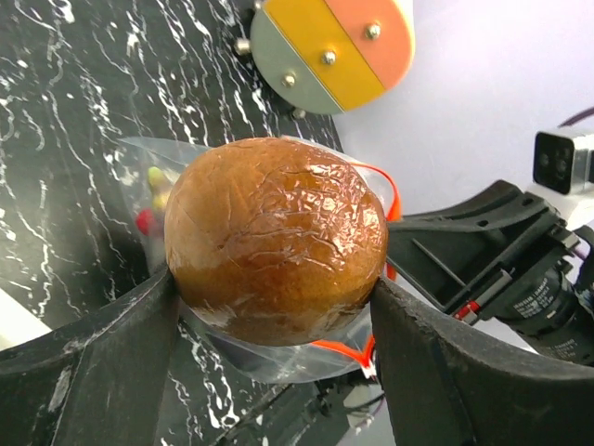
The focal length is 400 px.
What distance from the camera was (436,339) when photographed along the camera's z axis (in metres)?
0.082

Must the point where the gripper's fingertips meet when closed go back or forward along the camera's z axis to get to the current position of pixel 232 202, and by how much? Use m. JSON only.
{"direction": "back", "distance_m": 0.037}

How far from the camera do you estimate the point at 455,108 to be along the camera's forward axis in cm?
77.2

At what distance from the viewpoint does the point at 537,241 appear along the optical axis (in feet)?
0.885

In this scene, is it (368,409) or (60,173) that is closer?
(60,173)

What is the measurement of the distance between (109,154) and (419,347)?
1.388 feet

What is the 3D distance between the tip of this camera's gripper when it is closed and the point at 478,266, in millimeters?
187

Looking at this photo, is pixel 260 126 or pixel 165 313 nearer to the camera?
pixel 165 313

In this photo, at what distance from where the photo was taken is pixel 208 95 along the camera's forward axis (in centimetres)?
57.4

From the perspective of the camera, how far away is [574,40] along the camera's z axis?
2.160ft

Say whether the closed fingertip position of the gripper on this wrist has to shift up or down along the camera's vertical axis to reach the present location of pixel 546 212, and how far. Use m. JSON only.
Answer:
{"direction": "up", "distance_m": 0.027}

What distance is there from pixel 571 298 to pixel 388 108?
62.3 centimetres

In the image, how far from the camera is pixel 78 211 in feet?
1.264

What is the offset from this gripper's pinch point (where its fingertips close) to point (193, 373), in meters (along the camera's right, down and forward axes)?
(-0.108, 0.149, 0.297)

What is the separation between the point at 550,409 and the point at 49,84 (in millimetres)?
473

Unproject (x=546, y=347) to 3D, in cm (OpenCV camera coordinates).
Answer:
(18.8, 9.4, 30.7)

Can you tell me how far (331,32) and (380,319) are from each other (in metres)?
0.545

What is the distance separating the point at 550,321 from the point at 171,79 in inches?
19.42

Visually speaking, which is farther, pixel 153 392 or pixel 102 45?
pixel 102 45

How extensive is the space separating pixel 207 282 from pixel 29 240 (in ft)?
1.026

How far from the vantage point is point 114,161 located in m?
0.431

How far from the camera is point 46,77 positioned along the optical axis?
39.2 centimetres

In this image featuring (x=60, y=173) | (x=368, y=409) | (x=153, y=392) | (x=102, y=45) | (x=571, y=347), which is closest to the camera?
(x=153, y=392)

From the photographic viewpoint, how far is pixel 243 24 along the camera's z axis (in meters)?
0.683

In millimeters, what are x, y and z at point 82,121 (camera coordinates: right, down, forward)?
(-227, -107, 411)

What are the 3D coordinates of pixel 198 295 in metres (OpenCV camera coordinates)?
(-0.030, 0.022, 0.120)

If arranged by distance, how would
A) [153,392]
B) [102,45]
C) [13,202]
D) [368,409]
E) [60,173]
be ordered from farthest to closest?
[368,409], [102,45], [60,173], [13,202], [153,392]
